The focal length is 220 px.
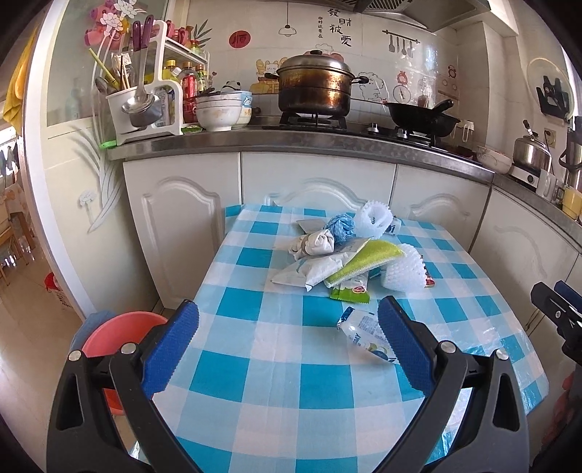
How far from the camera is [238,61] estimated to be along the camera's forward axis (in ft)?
2.592

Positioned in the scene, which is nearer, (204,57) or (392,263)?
(392,263)

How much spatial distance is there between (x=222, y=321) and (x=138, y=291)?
75.1cm

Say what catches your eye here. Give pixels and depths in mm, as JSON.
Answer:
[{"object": "red basin", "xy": [120, 335], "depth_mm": 316}, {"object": "white paper wrapper", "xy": [309, 271], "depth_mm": 277}, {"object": "crushed plastic bottle", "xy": [364, 338], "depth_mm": 218}]

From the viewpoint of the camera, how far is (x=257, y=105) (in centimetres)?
90.4

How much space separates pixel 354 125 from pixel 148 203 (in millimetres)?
906

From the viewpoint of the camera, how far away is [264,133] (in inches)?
18.97

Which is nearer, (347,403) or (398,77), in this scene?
(347,403)

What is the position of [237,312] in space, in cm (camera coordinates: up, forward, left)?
(-9.9, 27.7, 6.6)

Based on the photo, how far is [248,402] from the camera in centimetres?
17.3

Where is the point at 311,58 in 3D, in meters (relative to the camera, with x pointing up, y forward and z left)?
(0.552, 0.521, -0.075)

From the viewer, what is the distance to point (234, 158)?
53.4cm

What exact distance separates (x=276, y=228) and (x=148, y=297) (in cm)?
75.8

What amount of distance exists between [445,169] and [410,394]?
0.590 meters

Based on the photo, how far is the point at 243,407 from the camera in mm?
167

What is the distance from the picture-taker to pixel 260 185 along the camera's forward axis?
571 mm

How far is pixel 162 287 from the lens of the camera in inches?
30.78

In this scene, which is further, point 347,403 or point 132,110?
point 132,110
